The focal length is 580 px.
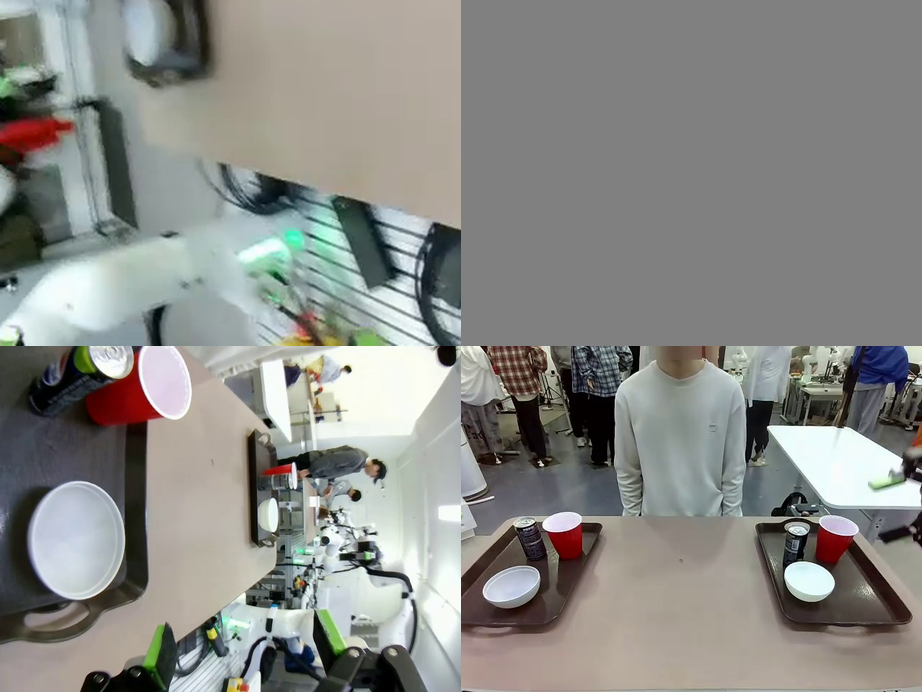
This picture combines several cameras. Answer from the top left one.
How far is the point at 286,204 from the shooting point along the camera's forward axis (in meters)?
0.945

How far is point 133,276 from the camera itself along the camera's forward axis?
0.882 m

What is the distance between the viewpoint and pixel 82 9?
14.088 feet

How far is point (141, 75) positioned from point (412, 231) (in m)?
0.509

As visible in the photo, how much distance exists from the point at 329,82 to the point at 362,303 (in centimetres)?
39.6

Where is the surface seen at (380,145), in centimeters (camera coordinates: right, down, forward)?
(14.1, -2.6, 53.2)

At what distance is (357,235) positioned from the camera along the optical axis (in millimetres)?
793

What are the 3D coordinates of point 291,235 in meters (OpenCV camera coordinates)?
(0.101, 0.103, 0.955)

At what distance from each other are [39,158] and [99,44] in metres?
1.045

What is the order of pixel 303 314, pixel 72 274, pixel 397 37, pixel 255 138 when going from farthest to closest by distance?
pixel 303 314, pixel 72 274, pixel 255 138, pixel 397 37

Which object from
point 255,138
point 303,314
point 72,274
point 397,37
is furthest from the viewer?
point 303,314

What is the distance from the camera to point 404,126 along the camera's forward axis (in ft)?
1.633

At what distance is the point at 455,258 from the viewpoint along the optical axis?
25.23 inches

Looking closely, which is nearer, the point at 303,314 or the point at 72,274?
the point at 72,274

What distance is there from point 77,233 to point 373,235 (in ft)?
13.613

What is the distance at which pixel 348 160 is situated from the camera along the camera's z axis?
57.6 cm

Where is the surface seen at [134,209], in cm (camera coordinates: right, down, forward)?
(-72.1, 27.7, 432.2)

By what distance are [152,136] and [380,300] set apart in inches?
19.60

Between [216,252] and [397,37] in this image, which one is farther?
[216,252]

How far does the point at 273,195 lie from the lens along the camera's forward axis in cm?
95.0

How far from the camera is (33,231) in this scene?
4.358 metres

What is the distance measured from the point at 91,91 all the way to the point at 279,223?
12.413ft
